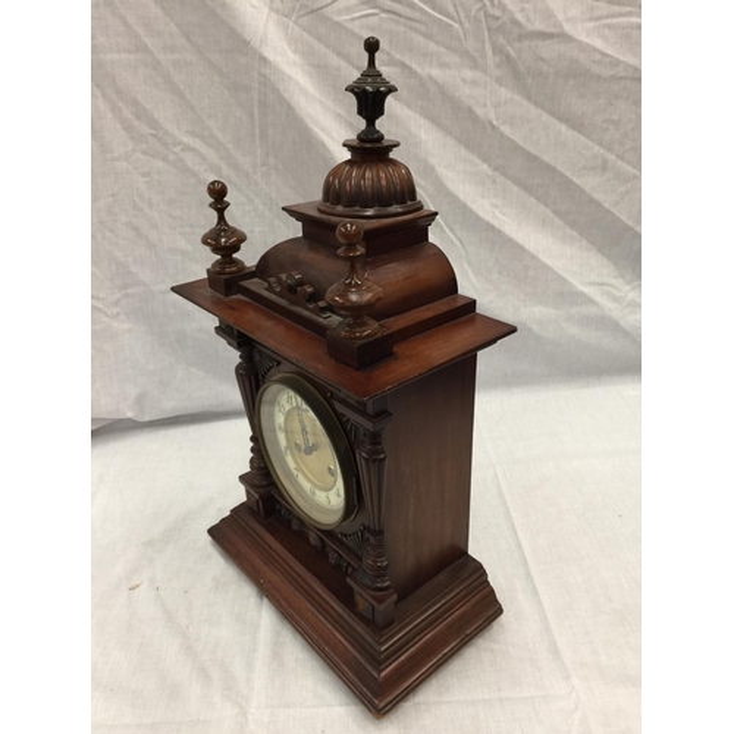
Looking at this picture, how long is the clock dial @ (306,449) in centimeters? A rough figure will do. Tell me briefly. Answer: Taking its longest dimension, the clock dial @ (306,449) measures about 12 cm.
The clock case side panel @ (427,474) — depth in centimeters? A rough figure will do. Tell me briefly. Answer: The camera is separated from the clock case side panel @ (427,474) by 70 cm.
